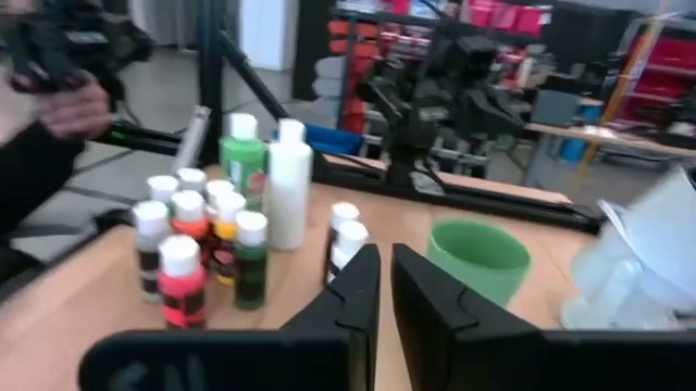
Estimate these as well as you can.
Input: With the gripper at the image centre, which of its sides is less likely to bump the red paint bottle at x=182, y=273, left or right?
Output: Right.
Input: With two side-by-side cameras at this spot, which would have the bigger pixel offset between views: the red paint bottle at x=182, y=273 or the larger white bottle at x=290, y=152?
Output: The red paint bottle.
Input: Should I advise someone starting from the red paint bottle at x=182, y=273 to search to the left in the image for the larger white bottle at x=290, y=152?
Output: No.
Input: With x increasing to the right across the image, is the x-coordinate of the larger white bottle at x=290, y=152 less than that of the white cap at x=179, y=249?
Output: No.
